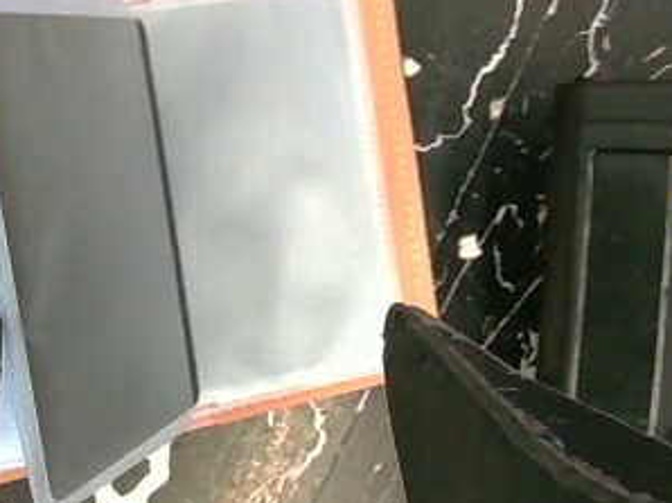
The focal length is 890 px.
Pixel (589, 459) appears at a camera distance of 9 centimetres.
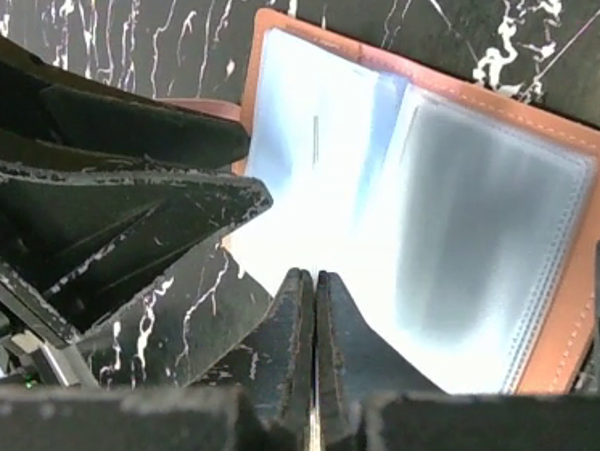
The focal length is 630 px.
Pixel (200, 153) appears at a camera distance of 25 centimetres.
